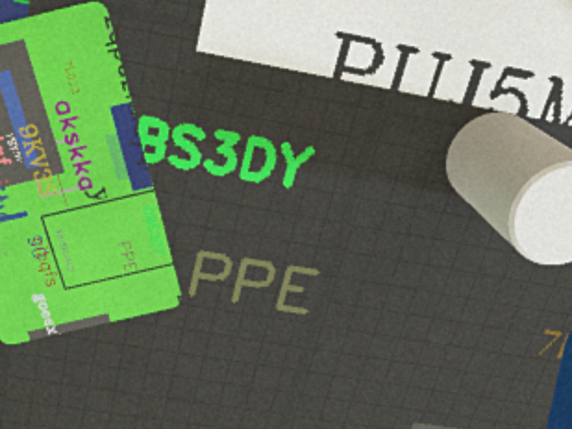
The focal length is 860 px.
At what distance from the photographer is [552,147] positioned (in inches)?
8.21

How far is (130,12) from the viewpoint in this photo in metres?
0.214

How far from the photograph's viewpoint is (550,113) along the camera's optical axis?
0.795 ft

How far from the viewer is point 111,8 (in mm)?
213

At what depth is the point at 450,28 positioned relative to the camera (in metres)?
0.230

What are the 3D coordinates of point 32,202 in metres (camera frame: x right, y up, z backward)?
(-0.068, 0.003, -0.226)

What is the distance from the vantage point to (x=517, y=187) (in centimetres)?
20.1

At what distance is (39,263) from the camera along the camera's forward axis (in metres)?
0.232

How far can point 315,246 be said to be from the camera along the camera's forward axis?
245 mm

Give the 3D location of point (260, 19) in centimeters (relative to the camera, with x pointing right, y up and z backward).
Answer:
(-0.7, 4.8, -22.0)

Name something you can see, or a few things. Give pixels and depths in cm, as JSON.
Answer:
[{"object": "card", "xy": [45, 171], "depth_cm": 22.4}, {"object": "cylinder", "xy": [532, 187], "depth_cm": 19.8}]
